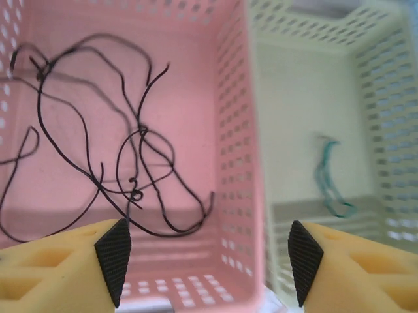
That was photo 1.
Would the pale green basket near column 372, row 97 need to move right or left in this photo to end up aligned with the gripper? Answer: left
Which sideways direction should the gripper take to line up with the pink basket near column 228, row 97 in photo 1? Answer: right
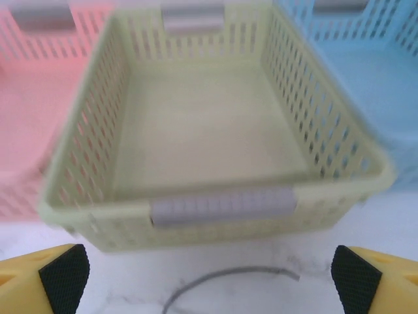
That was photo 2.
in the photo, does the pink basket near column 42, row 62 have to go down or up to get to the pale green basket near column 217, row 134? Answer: down
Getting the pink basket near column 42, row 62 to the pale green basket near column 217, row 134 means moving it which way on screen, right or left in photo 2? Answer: right
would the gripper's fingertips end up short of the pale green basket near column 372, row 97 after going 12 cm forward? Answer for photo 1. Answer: yes
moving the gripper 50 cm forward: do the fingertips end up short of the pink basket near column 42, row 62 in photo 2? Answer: no
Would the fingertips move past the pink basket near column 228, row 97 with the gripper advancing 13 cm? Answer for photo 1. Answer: no
